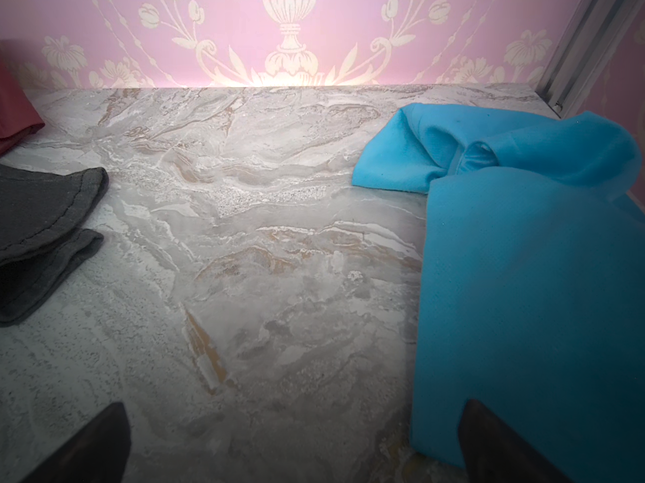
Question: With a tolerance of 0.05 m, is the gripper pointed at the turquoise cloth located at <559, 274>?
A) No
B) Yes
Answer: A

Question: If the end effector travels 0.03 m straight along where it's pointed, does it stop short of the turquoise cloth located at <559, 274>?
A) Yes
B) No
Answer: A

